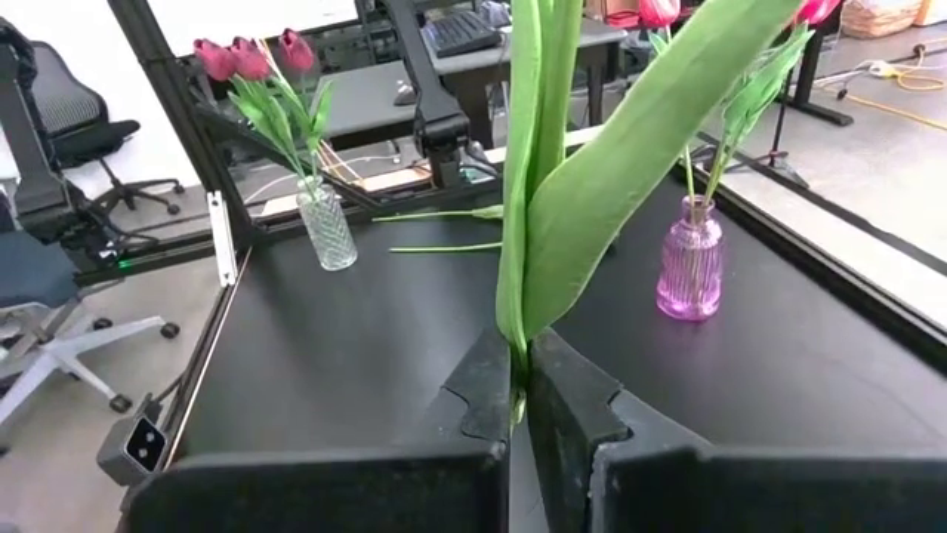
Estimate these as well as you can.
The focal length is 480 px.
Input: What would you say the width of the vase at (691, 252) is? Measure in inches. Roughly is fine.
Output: 2 in.
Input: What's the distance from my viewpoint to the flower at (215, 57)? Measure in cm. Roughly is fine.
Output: 49 cm.
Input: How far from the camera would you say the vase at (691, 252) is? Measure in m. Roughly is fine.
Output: 0.48 m.
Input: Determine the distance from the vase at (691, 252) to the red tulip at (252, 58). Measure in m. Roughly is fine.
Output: 0.49 m.
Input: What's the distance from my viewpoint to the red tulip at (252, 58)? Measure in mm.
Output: 497 mm.
